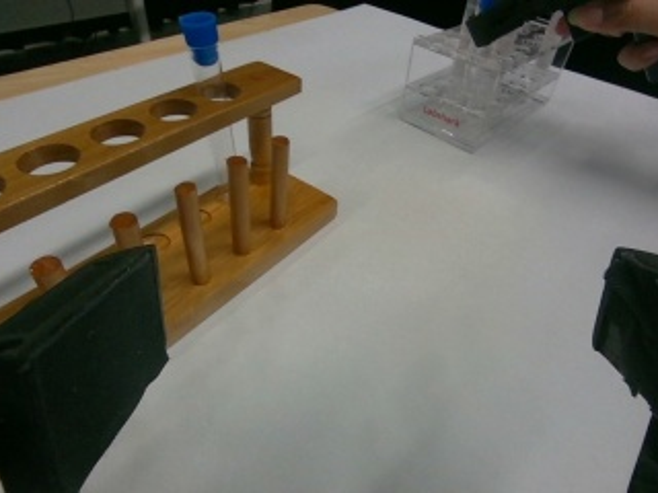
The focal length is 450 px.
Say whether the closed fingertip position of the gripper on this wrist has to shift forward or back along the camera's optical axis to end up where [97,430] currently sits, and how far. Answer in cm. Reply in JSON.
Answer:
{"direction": "back", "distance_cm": 4.4}

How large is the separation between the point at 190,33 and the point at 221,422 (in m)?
0.172

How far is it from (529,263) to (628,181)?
157mm

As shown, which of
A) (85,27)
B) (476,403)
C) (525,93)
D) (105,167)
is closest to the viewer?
(105,167)

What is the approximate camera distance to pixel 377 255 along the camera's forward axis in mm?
275

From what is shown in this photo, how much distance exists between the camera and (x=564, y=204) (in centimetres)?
33.0

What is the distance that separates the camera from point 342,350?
0.734 feet

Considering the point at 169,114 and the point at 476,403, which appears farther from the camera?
the point at 169,114

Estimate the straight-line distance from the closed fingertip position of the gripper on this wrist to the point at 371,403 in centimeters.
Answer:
11.1

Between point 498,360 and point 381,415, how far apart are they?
70 millimetres

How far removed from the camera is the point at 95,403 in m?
0.068

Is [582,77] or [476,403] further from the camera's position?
[582,77]

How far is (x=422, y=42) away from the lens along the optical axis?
0.361 m

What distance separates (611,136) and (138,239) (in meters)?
0.432

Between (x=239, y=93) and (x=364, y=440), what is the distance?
0.600 ft

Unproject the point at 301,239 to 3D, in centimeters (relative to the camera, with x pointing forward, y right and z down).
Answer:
(27.4, -1.7, -0.4)

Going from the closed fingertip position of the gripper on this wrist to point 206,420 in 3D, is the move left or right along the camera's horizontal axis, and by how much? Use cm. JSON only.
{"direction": "left", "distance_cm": 6.5}

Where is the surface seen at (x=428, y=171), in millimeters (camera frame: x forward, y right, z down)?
(350, 78, -59)

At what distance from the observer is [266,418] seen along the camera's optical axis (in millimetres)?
195

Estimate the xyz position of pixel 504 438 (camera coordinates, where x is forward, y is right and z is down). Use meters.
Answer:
(0.195, 0.078, 0.085)

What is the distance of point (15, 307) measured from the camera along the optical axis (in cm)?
21.7

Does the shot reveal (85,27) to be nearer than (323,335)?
No

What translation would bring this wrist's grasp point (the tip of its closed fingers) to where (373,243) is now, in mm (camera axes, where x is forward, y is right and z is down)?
(170, 16, -10)

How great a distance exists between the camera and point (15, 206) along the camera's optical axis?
0.521ft

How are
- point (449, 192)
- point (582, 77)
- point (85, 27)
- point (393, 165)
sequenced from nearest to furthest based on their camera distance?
point (449, 192)
point (393, 165)
point (582, 77)
point (85, 27)

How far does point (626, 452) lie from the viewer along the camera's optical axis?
0.633 ft

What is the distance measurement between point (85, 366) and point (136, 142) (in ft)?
0.486
